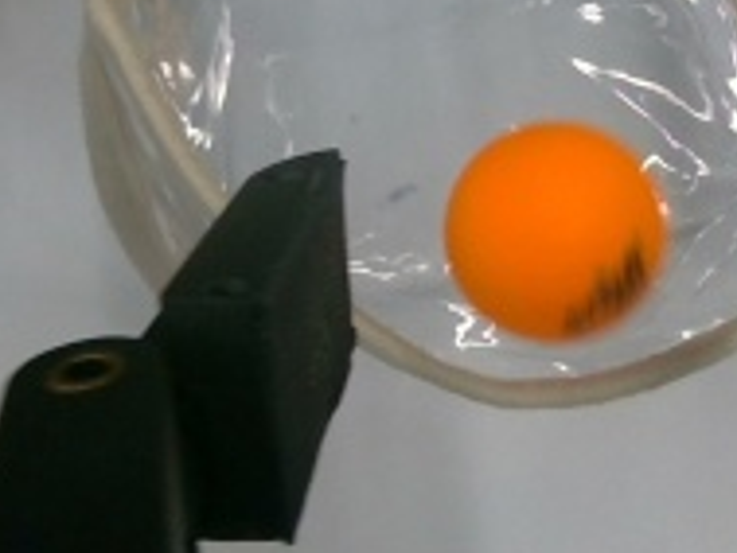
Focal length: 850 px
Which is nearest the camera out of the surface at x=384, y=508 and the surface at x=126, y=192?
The surface at x=126, y=192

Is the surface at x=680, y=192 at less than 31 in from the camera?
Yes

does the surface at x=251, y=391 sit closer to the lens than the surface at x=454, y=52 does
Yes

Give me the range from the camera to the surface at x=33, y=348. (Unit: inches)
13.6 in

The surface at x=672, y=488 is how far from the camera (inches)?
12.0 in

